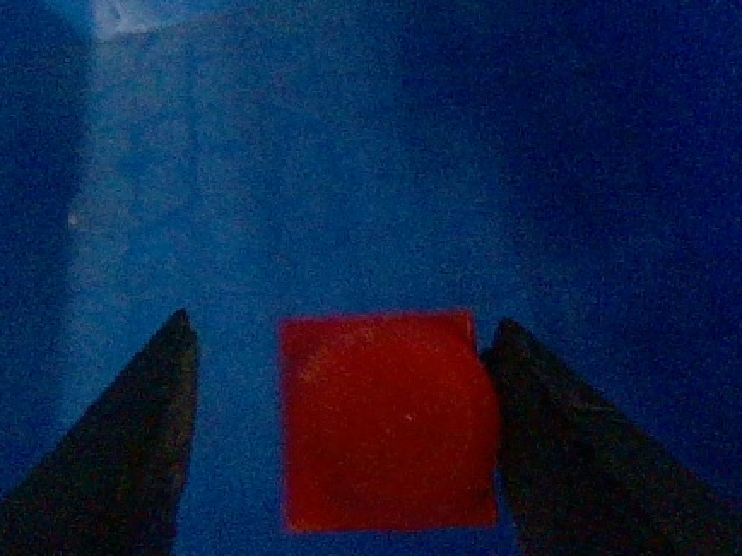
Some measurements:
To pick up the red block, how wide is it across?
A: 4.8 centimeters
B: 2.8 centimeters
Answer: B
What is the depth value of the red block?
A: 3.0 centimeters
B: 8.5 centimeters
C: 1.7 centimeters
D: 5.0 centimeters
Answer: B
